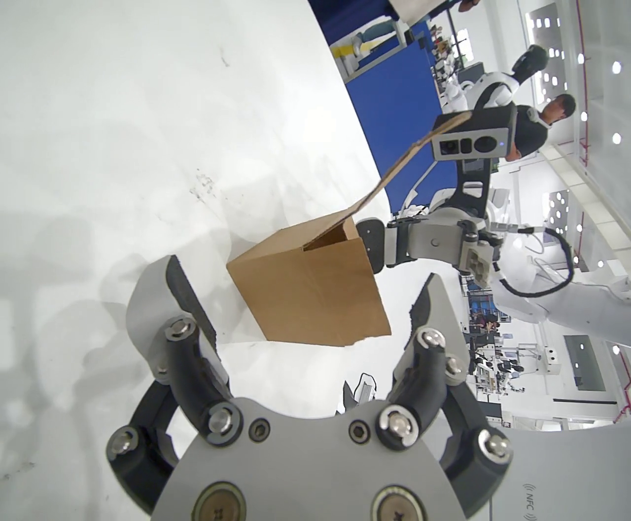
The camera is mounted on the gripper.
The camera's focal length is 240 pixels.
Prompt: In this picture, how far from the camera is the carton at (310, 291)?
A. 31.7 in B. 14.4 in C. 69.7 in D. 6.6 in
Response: D

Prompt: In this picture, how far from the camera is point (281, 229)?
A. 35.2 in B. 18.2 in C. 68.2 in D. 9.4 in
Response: D

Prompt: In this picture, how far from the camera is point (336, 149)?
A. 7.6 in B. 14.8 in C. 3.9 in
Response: B

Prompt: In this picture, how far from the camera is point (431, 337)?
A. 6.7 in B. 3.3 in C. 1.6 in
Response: B

